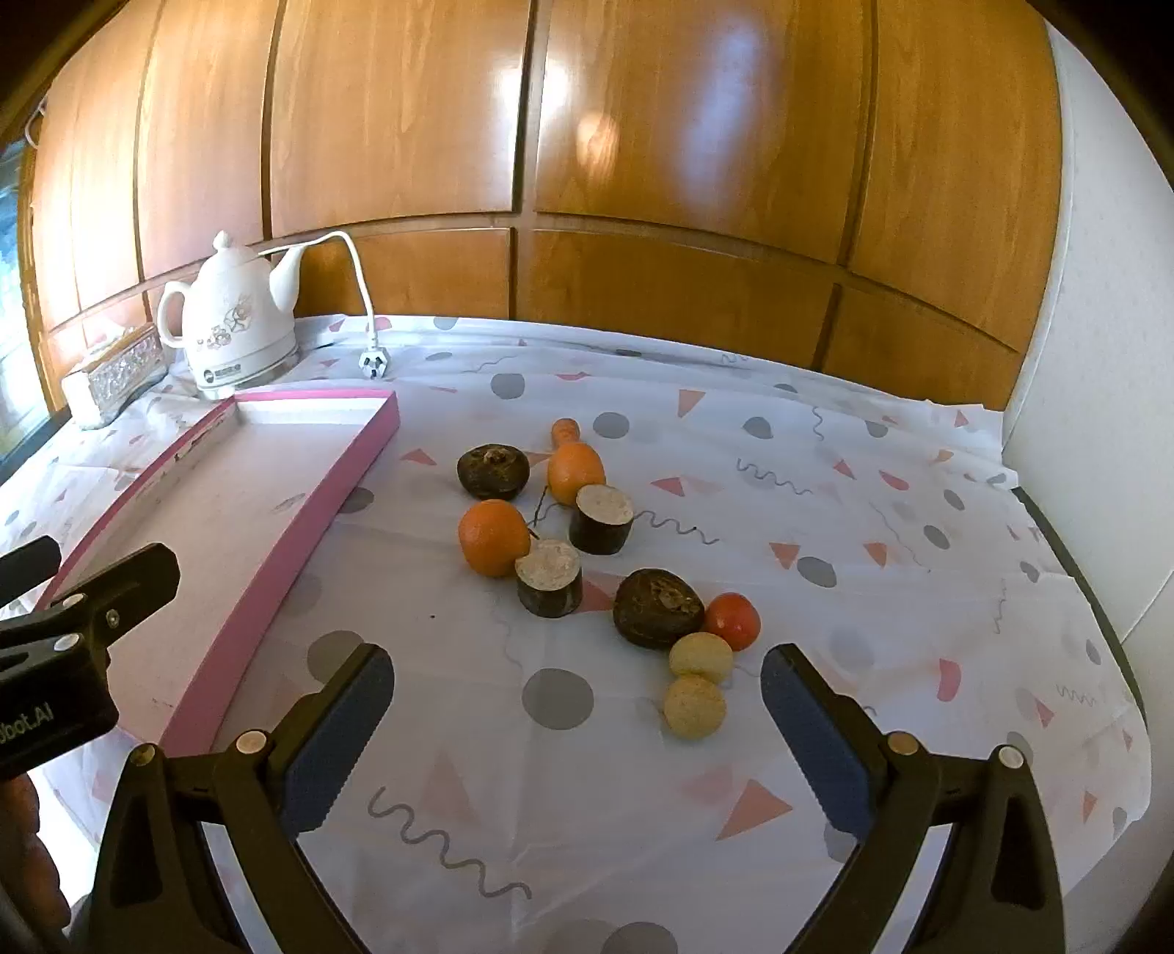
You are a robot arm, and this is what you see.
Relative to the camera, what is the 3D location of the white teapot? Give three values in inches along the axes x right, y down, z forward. (-14.8, -7.6, 14.6)
